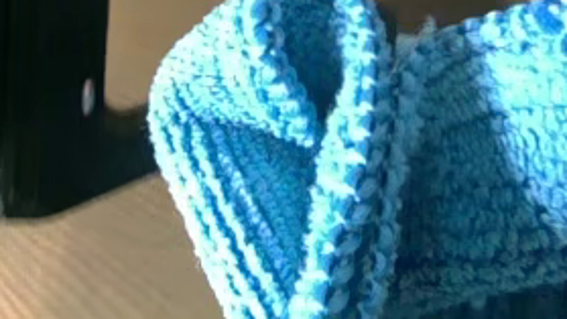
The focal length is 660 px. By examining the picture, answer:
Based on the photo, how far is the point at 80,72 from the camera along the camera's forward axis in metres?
0.108

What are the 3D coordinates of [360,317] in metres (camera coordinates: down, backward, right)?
(0.018, -0.077, 0.009)

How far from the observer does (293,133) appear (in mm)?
91

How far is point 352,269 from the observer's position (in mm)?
77

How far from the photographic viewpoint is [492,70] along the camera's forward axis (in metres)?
0.094

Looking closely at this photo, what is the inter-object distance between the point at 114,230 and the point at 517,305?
0.573ft

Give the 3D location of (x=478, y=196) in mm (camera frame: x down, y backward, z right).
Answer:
(5, -99, 29)

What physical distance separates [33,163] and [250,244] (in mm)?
43

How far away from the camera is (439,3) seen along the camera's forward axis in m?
0.165

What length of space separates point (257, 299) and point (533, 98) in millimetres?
48

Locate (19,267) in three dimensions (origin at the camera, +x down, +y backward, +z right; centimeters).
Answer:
(5.0, -31.6, -12.3)

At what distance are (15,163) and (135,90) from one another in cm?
15.7

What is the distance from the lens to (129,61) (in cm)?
26.4

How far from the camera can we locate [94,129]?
0.368 feet

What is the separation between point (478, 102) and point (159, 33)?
0.177 m

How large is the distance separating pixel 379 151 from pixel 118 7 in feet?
0.709

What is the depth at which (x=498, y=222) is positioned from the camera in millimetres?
99

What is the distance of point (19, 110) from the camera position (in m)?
0.103
